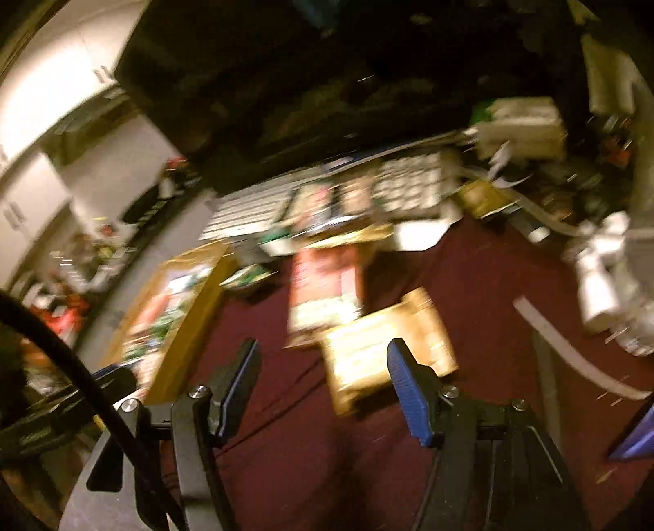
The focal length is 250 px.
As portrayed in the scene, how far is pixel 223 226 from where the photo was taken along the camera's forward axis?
41.9 cm

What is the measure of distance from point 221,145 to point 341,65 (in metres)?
0.263

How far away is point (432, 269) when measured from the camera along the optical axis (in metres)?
0.193

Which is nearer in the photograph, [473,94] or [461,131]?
[473,94]

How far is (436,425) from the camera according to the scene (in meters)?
0.062

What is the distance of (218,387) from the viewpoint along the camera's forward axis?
0.078 metres

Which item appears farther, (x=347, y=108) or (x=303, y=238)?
(x=347, y=108)

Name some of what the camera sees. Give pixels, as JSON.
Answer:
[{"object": "yellow snack", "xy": [384, 347]}]

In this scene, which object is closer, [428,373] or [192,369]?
[428,373]

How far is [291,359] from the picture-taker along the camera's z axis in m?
0.196

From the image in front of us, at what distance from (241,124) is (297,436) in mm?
423

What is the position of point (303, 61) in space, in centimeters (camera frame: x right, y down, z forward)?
(-2.7, -27.4, 23.3)

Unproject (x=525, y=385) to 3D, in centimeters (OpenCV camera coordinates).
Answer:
(11.4, 6.2, 9.9)

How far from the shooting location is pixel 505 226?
0.176 m

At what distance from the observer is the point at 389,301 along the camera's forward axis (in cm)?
19.2

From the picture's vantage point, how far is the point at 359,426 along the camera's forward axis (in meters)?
0.134

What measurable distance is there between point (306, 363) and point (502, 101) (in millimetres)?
337

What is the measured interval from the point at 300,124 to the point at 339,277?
260mm
